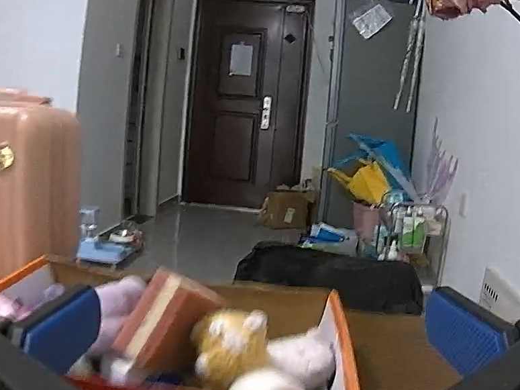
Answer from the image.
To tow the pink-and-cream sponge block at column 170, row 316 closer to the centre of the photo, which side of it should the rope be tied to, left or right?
Right
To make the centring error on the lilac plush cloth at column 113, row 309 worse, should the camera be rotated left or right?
Right
